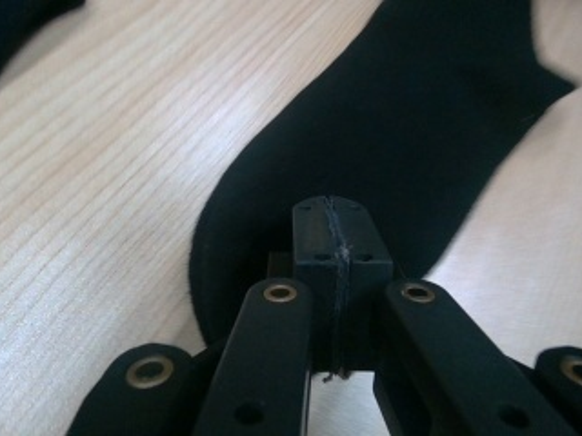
I want the one farther from the camera, the spot at pixel column 493, row 275 or the spot at pixel column 233, row 22.
the spot at pixel column 233, row 22
State how much farther from the camera the black fabric located at column 411, row 117 is than the spot at pixel column 150, row 195. Measure in centimetres.
2.3 cm
whats closer to the camera the spot at pixel column 581, row 59 or the spot at pixel column 95, row 140
the spot at pixel column 95, row 140
